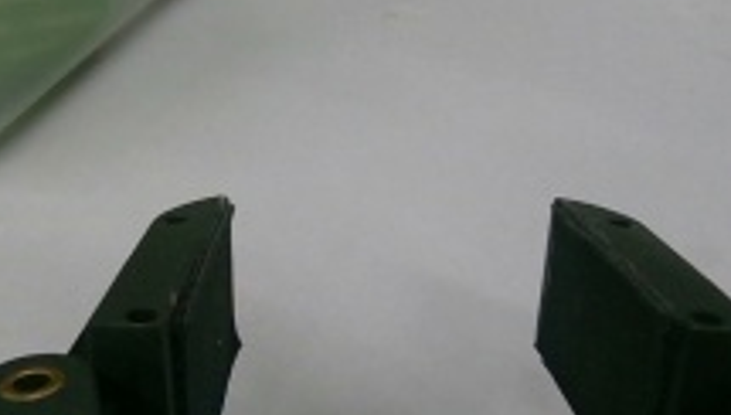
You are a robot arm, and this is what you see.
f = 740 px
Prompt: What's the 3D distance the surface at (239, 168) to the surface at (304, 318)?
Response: About 46 millimeters

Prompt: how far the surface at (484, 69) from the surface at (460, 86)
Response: About 11 millimeters

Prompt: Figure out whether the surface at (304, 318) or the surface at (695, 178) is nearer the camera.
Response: The surface at (304, 318)

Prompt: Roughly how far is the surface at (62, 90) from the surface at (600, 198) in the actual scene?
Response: About 136 millimeters

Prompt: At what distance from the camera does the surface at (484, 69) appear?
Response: About 204 millimeters

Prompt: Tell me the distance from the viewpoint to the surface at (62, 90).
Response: About 189 millimeters

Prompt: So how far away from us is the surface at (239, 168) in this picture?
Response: About 172 millimeters

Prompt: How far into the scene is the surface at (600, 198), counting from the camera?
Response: About 171 millimeters

